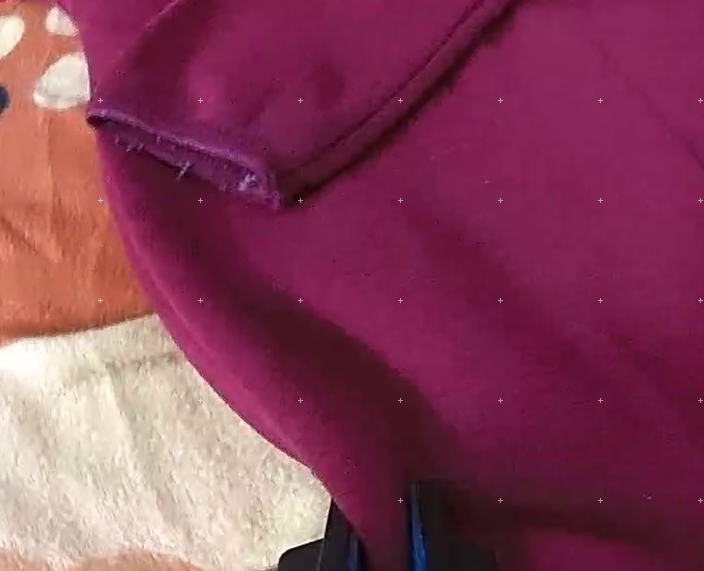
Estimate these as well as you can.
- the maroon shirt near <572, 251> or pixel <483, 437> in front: Pixel <483, 437>
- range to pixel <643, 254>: 14.3 centimetres
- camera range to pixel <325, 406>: 11.8 centimetres
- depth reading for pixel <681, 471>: 11.2 centimetres
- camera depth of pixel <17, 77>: 18.4 centimetres
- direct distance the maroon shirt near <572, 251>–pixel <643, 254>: 2.1 centimetres
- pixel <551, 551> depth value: 10.9 centimetres
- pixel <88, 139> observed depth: 17.0 centimetres
